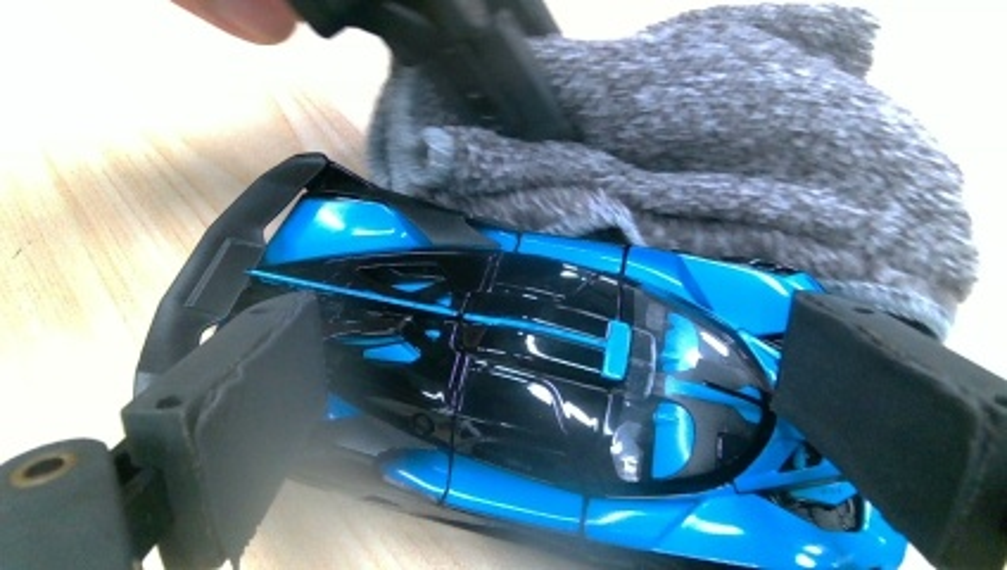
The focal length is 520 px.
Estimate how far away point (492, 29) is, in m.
0.107
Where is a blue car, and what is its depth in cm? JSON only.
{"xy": [554, 362], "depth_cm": 9.4}
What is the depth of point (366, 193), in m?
0.118
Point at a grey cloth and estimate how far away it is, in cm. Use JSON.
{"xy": [746, 155], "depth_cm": 11.7}
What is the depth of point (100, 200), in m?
0.163
